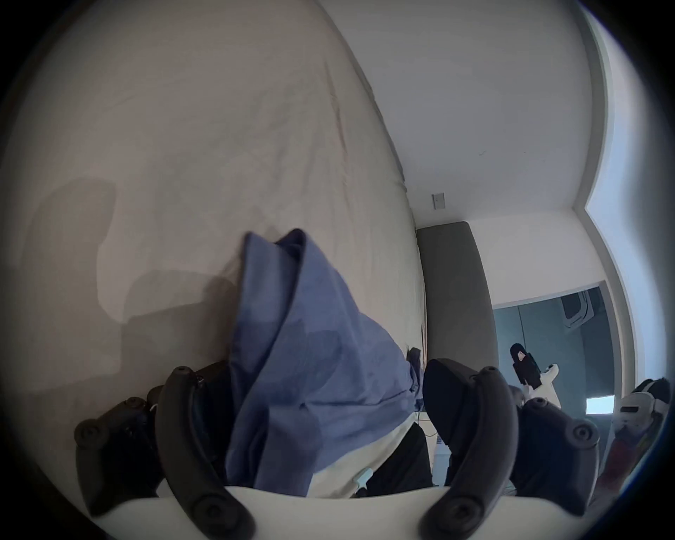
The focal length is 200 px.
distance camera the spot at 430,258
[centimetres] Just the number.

149.5

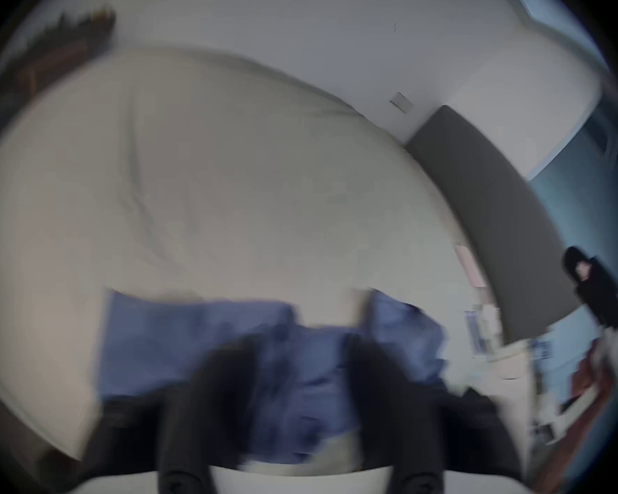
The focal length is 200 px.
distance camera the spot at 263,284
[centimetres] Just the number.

23.3

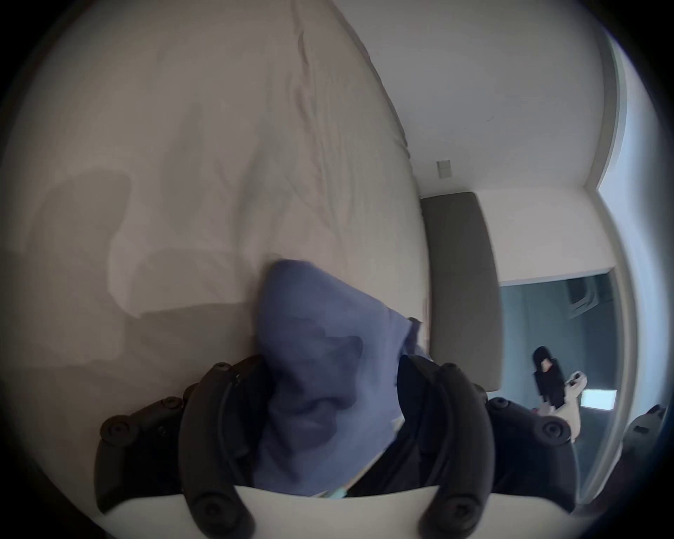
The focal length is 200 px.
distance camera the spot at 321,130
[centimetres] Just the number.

17.6

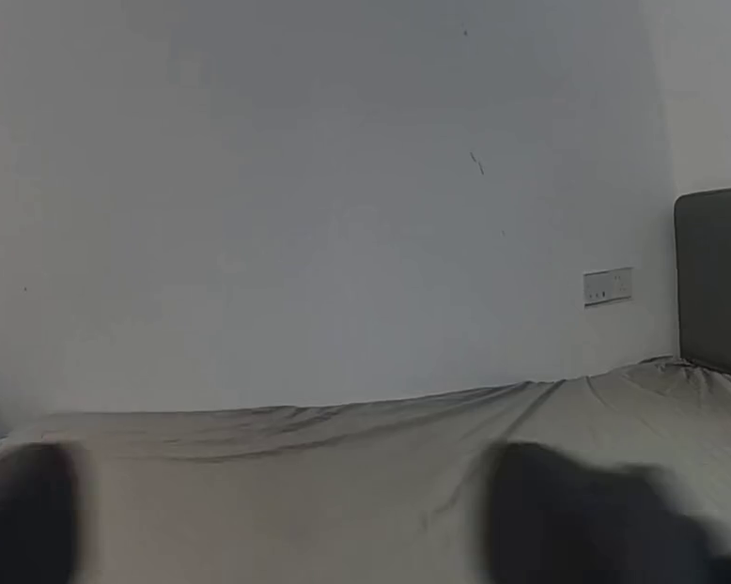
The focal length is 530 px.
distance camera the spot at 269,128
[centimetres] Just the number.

140.2

